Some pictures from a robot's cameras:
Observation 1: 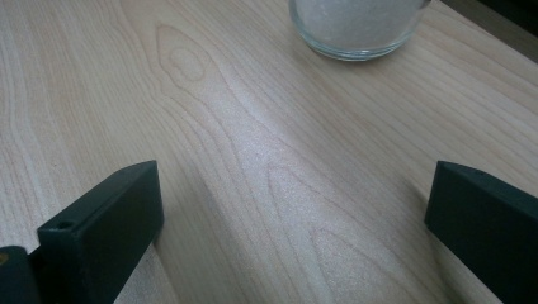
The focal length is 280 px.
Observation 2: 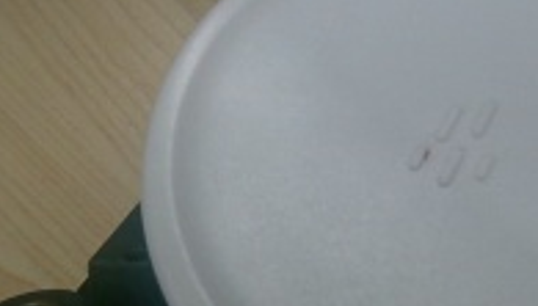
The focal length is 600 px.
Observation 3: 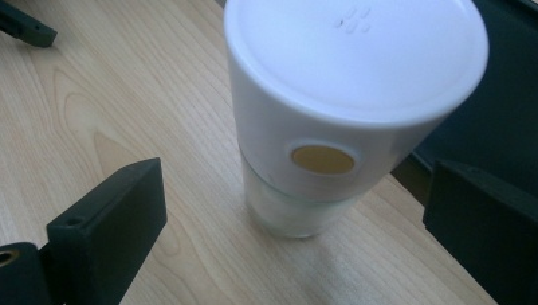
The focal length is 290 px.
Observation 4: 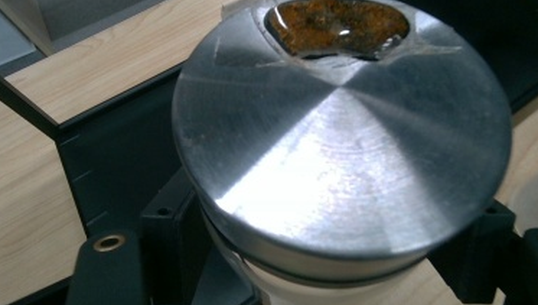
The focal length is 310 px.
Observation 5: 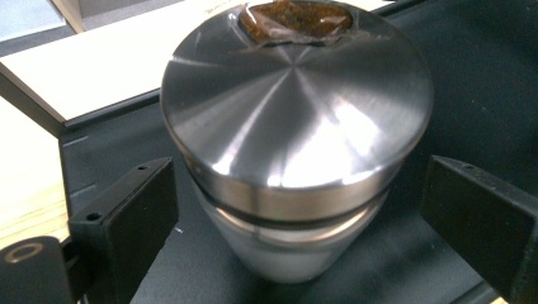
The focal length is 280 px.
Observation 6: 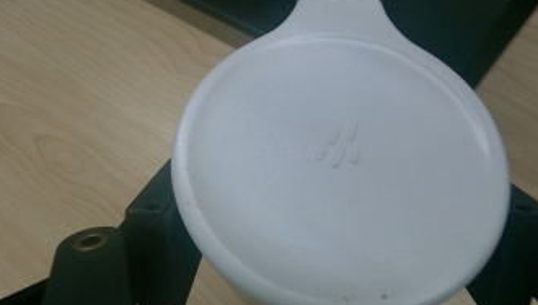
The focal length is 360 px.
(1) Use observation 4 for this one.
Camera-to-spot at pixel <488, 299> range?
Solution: 0.071 meters
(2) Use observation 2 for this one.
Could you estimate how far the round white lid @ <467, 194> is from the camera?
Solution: 0.066 meters
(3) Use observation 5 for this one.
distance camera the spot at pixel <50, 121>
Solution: 0.201 meters
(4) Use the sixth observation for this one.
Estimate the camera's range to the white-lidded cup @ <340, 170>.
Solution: 0.067 meters
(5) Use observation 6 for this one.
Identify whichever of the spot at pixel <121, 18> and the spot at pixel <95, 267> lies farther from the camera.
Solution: the spot at pixel <121, 18>
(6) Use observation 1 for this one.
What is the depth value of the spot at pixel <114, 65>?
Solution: 0.172 meters
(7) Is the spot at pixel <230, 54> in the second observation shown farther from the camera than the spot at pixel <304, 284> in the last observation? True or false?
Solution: true
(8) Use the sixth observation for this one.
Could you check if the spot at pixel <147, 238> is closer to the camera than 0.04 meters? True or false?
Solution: false
